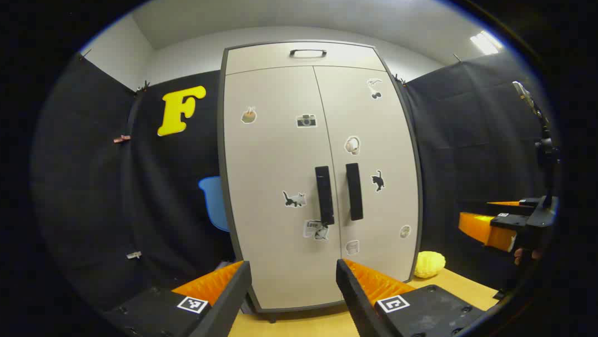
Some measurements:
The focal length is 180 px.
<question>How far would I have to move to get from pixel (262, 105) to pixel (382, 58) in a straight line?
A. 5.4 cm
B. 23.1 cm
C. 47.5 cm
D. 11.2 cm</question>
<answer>C.</answer>
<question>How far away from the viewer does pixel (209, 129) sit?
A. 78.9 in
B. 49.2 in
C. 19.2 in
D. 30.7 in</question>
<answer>D.</answer>
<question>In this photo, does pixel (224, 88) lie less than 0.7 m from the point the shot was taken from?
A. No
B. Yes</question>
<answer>B.</answer>
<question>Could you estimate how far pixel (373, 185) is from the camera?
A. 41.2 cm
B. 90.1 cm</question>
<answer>A.</answer>
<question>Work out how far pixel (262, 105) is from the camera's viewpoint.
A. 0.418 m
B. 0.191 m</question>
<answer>A.</answer>
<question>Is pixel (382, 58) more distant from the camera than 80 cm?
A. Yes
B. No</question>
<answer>B.</answer>
